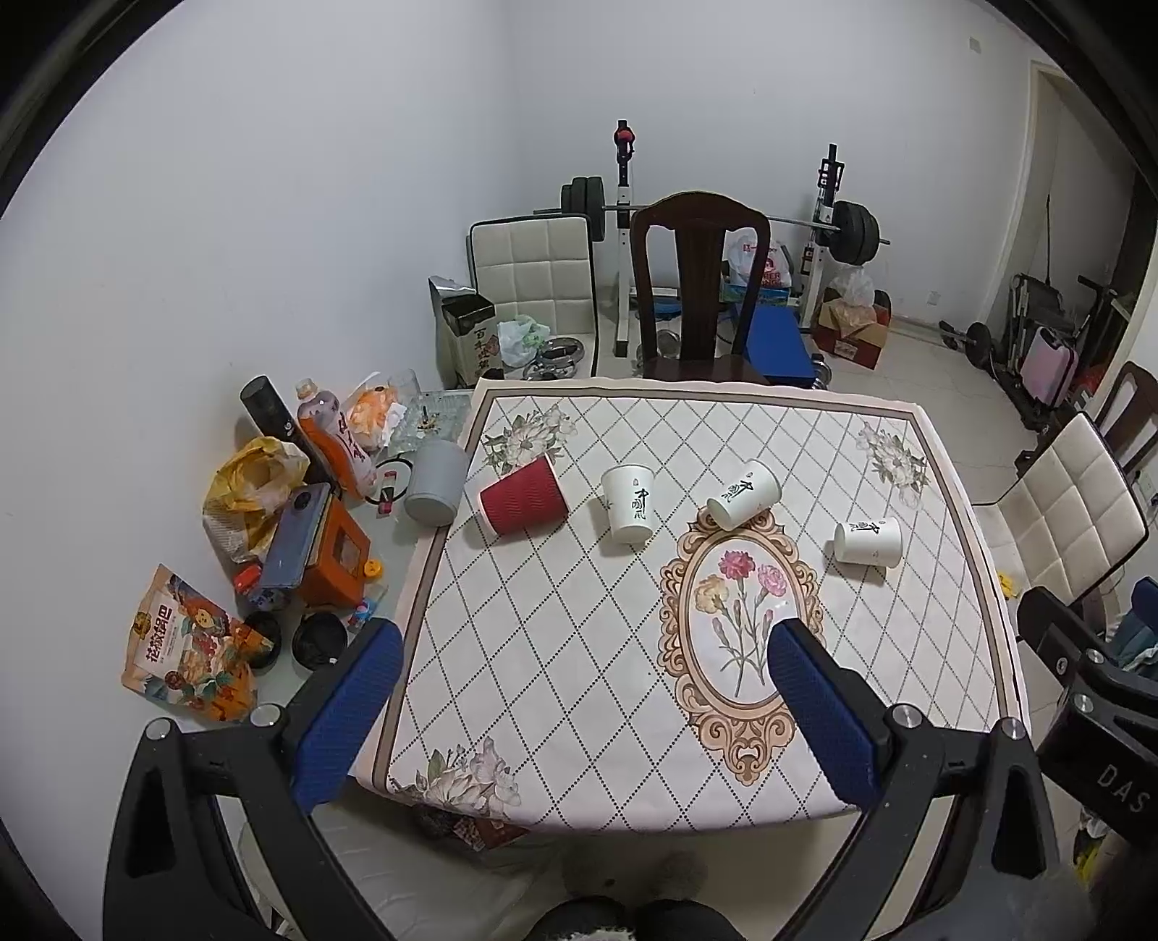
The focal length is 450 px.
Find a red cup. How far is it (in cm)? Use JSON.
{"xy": [528, 498], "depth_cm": 57.2}
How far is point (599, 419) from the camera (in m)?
0.75
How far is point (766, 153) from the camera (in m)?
1.62
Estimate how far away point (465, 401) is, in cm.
79.7
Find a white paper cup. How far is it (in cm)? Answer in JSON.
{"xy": [753, 491], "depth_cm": 56.3}
